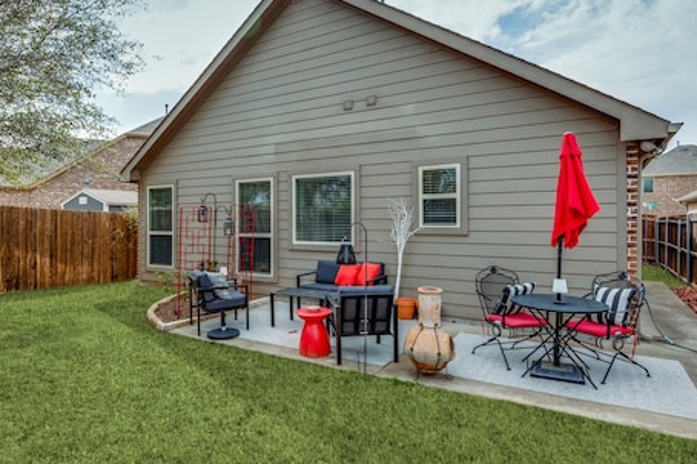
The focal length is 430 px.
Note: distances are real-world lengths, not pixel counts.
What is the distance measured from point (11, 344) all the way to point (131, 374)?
7.79ft

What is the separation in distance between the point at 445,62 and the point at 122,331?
653 cm

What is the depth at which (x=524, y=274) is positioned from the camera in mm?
6561

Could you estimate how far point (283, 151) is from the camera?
8281 millimetres

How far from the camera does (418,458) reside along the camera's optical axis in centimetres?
298

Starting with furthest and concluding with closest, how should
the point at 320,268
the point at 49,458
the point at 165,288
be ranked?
the point at 165,288 → the point at 320,268 → the point at 49,458

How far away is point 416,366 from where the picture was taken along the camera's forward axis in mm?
4596

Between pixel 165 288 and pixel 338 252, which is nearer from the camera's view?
pixel 338 252

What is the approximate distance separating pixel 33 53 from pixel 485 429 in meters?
7.72

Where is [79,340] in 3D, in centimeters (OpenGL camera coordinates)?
(-377, -151, -551)

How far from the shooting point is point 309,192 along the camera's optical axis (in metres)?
8.09

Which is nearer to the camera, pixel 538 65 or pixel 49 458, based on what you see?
pixel 49 458

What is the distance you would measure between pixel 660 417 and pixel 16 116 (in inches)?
344

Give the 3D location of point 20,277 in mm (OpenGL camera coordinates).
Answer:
(-8105, -1120, -9546)

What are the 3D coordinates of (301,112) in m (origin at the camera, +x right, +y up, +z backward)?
(-0.94, 2.29, -8.12)

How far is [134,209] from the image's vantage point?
42.1 feet

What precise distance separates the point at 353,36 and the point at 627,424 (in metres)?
6.73

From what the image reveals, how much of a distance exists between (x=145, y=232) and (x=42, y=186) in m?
12.5

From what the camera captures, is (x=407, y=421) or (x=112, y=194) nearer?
(x=407, y=421)

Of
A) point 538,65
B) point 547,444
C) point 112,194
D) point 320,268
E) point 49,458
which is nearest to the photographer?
point 49,458

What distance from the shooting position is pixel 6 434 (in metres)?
2.96

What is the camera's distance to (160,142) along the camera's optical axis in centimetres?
964

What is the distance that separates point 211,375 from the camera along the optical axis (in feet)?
14.4
